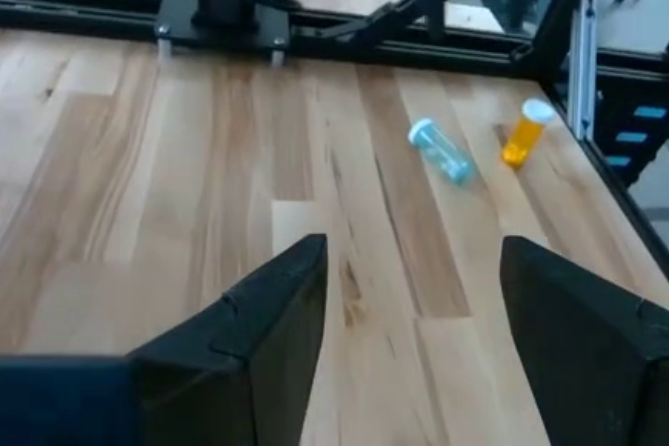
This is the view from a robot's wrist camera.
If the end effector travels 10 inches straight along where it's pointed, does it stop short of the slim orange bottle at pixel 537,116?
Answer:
Yes
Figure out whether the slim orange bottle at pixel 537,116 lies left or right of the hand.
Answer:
Right
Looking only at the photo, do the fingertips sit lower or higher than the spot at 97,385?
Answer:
Higher
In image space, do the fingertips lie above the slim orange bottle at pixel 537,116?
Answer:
No
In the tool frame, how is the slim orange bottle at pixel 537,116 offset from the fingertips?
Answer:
5.0 inches right, 1.8 inches down and 12.8 inches forward
